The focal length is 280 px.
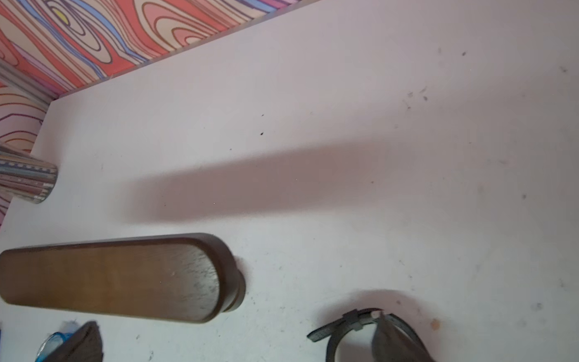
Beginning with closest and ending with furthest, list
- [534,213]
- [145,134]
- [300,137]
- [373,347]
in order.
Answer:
[373,347] → [534,213] → [300,137] → [145,134]

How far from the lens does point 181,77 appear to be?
0.47 meters

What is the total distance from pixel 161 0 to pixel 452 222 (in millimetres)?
521

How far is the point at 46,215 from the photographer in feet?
1.53

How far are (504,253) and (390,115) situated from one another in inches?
5.90

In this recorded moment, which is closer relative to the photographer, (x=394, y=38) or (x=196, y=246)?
(x=196, y=246)

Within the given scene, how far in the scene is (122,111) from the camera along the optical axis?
50.2 cm

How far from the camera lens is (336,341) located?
246mm

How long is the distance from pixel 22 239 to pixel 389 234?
65.2 centimetres

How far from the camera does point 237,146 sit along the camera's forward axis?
0.38 meters

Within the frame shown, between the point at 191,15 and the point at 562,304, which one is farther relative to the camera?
the point at 191,15

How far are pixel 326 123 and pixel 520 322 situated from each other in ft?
0.74

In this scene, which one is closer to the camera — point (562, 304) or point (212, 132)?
point (562, 304)

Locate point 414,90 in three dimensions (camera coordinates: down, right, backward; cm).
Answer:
(-9.0, 12.8, -32.3)

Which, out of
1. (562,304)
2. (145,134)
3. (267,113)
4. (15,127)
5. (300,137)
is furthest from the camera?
(15,127)

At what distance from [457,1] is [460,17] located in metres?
0.02

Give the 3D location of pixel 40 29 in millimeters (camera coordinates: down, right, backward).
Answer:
(-294, -516, -488)

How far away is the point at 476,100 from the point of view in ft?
0.98

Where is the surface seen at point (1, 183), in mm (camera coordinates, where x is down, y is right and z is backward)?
(4, -528, -421)

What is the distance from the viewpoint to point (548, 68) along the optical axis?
0.953 ft

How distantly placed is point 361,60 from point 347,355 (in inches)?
11.75

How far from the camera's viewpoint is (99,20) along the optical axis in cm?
47.5

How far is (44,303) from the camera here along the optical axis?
192 mm
